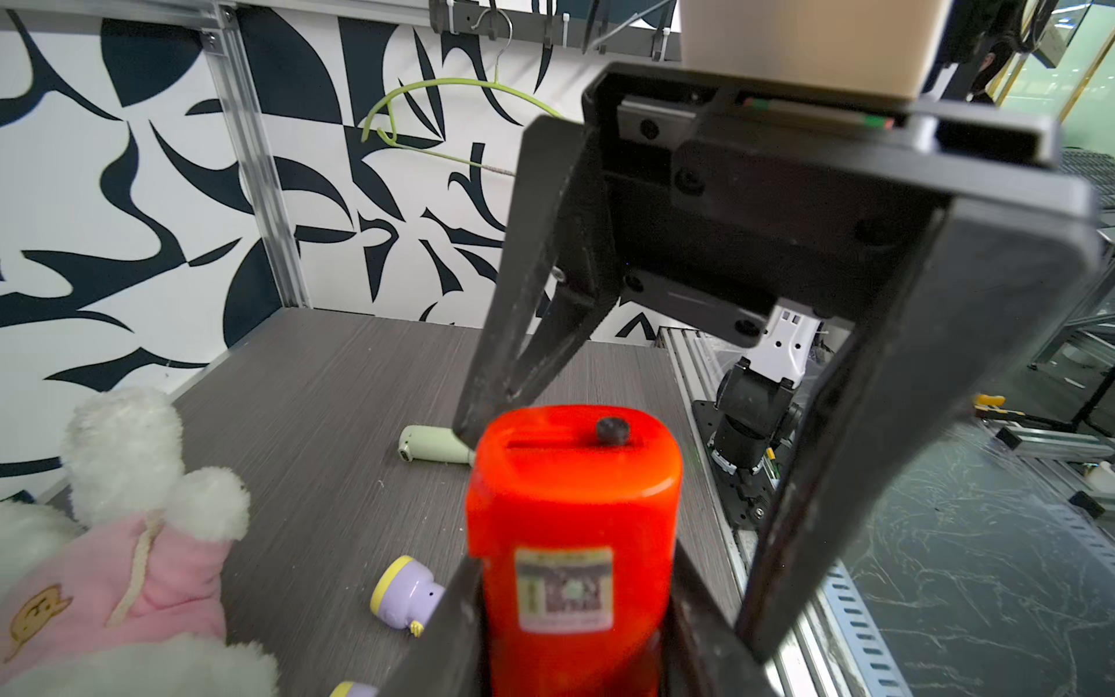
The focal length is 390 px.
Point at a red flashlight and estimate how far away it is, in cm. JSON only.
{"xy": [573, 500], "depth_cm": 5.8}
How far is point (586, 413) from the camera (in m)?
0.08
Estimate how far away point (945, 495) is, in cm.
52.8
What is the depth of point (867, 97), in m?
0.08
